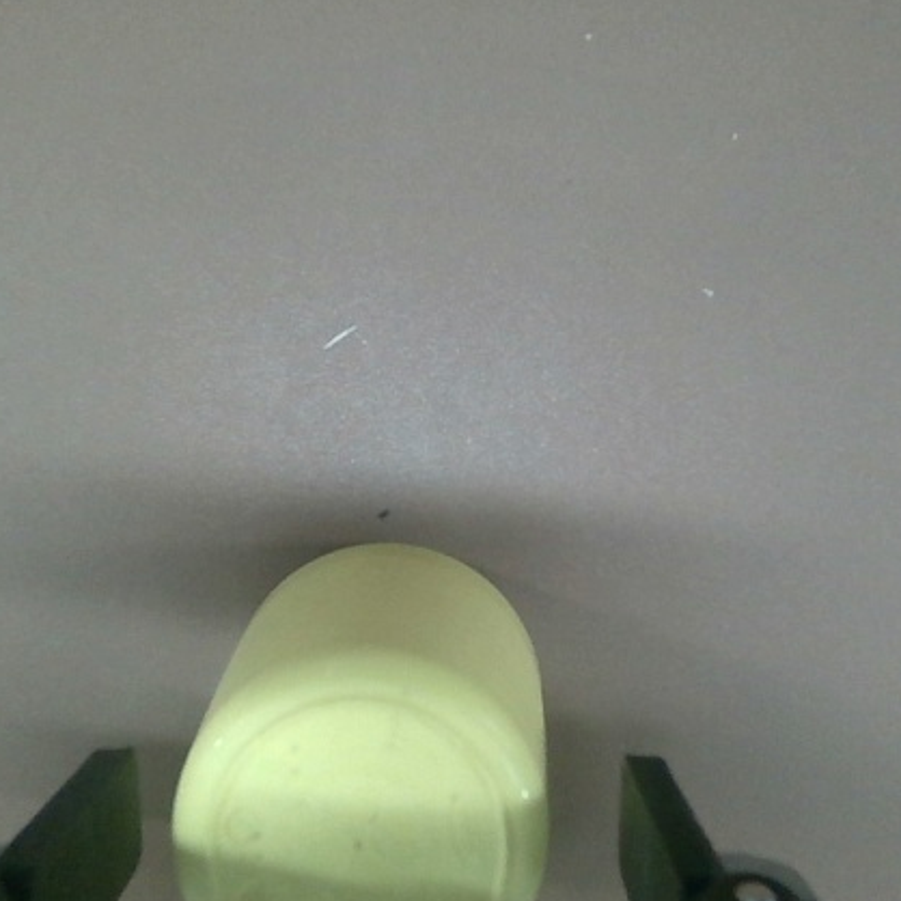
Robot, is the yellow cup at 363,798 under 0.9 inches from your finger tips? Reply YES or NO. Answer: NO
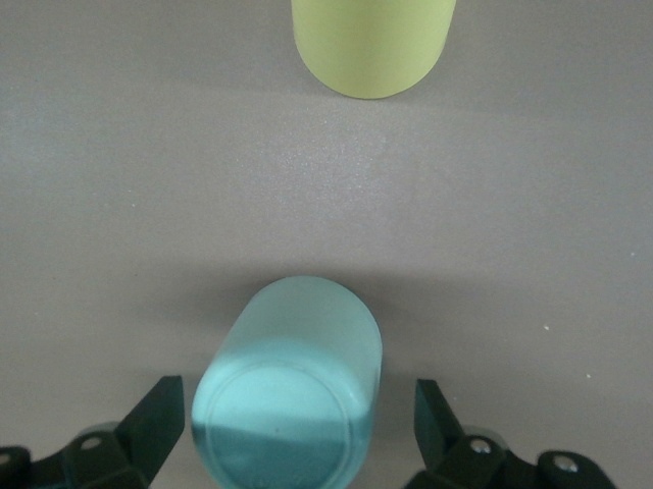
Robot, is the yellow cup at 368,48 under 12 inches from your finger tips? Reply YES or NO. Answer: YES
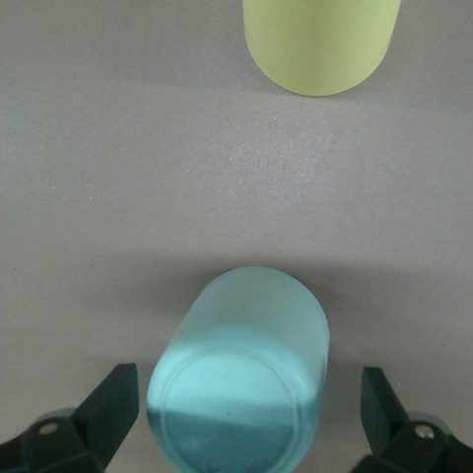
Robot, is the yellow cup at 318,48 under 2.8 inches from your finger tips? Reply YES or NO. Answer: NO
